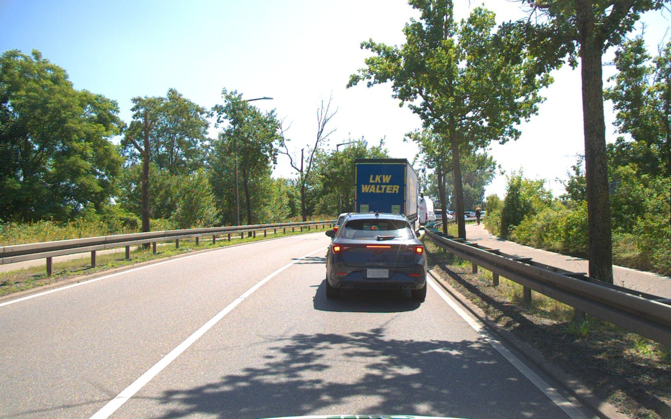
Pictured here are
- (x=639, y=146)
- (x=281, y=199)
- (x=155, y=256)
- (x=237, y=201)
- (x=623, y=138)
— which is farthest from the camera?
(x=281, y=199)

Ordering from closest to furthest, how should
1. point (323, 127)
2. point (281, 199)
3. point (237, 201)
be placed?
point (237, 201) < point (323, 127) < point (281, 199)

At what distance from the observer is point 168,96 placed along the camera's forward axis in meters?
55.9

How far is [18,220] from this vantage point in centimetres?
3188

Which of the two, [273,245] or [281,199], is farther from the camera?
[281,199]

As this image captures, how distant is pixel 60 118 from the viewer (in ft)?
106

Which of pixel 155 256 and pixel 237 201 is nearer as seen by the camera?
pixel 155 256

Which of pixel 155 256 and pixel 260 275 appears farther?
pixel 155 256

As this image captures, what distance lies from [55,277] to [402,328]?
322 inches

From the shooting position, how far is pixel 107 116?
37.9m

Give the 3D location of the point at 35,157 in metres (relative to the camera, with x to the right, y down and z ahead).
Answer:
(-19.63, -2.96, 36.29)

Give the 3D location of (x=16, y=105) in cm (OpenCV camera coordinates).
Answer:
(-1838, -545, 3197)

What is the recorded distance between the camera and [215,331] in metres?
7.07

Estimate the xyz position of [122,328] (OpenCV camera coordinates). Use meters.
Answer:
(-2.80, 1.50, 7.22)

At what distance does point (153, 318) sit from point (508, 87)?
14.2 meters

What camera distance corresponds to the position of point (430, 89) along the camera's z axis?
20.1 m

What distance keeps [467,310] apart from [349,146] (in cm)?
4530

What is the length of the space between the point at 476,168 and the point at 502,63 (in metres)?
20.4

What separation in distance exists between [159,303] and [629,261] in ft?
33.9

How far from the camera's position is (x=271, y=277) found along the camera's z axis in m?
12.7

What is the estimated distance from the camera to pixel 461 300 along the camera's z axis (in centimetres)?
958

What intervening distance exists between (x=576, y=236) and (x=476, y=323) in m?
10.3

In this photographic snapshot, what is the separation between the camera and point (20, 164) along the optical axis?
32.5 m
